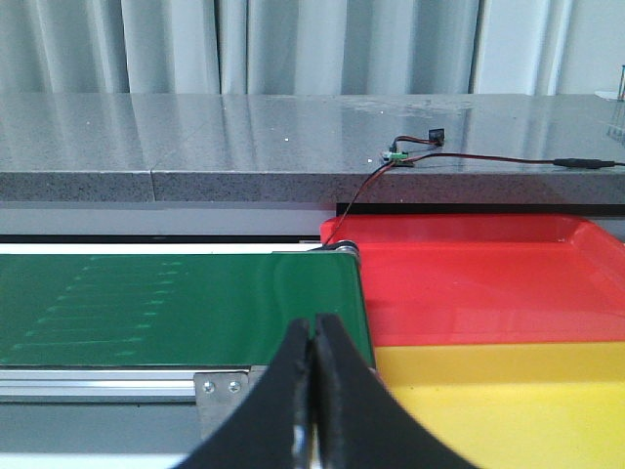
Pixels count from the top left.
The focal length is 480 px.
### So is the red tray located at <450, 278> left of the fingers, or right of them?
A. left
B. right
B

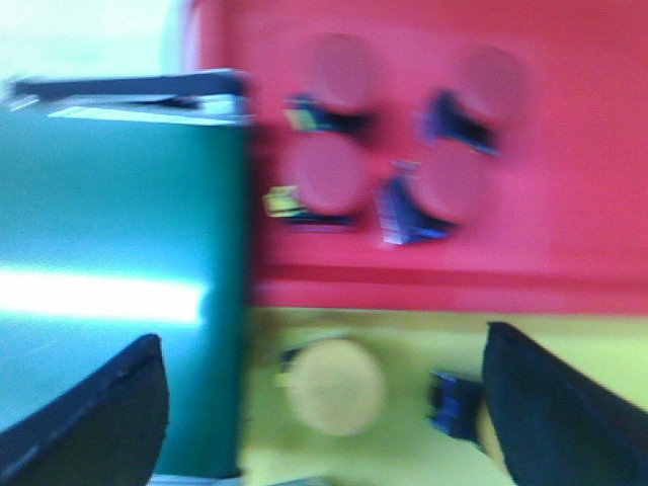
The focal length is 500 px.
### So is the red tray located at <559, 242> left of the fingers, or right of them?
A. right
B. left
A

